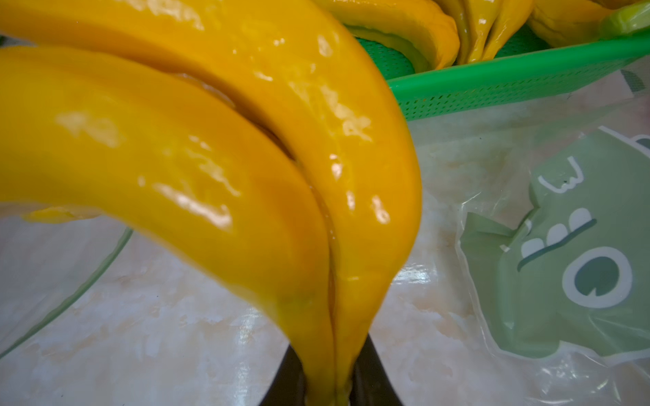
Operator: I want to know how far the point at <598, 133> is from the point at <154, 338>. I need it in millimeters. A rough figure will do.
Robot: 387 mm.
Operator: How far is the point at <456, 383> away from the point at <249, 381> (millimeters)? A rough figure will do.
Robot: 173 mm.
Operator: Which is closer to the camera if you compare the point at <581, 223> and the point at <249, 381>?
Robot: The point at <581, 223>.
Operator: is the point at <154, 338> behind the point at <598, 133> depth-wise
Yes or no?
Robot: Yes.
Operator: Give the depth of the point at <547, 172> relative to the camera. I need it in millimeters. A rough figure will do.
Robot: 164 mm.
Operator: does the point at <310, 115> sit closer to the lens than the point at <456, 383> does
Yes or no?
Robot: Yes.
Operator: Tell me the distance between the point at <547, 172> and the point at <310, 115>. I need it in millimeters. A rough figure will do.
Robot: 199 mm.
